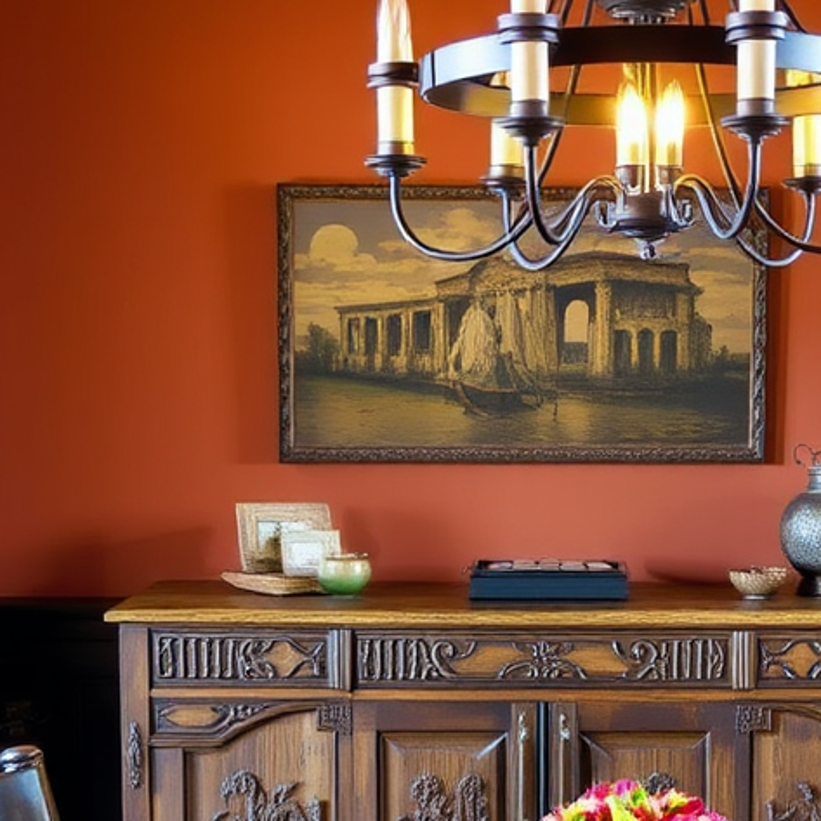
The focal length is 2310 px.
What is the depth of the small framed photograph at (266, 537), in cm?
565.6
